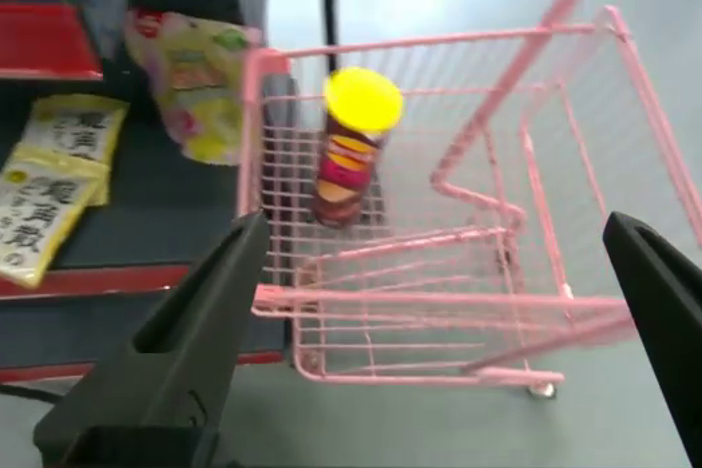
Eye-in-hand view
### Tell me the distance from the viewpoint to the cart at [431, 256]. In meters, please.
1.161 meters

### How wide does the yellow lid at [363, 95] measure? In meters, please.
0.067 meters

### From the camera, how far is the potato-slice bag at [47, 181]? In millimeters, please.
613 millimeters

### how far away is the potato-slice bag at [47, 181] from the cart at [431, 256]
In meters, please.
0.803 meters

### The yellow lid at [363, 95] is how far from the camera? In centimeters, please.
38.4 centimeters

